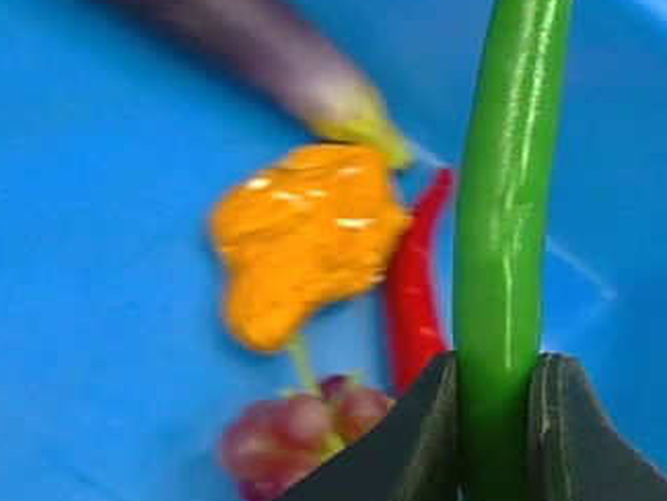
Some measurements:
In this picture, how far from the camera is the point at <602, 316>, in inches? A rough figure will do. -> approximately 14 inches
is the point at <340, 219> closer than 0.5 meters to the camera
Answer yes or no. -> yes
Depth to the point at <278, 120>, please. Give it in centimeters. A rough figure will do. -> approximately 37 centimeters
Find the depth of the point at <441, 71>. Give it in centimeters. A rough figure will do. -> approximately 35 centimeters
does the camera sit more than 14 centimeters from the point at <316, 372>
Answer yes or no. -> yes
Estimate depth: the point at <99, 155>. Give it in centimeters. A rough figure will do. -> approximately 35 centimeters
